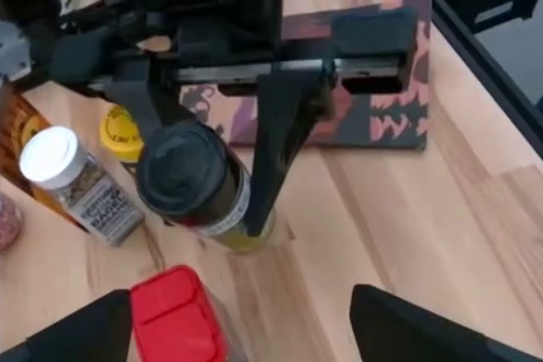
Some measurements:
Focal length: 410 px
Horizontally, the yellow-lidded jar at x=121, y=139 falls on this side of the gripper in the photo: left
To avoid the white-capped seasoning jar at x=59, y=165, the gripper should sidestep right.
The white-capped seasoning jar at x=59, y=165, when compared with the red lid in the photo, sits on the left.
